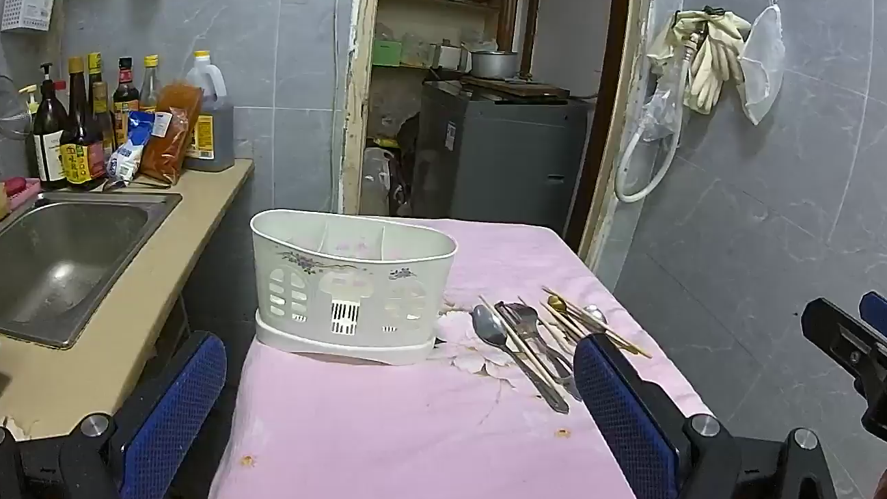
Question: Let's figure out how wide the white utensil holder at (354,280) is.
Answer: About 17.6 cm, judging by the image.

Question: I'm trying to tell which is farther from the camera, the white utensil holder at (354,280) or the steel sink at (45,266).
Answer: The steel sink is further.

Question: Which is closer to where the photo was taken from, the pink-covered table at (407,478) or the steel spoon at (493,331)?
Answer: It looks like the pink-covered table is nearer.

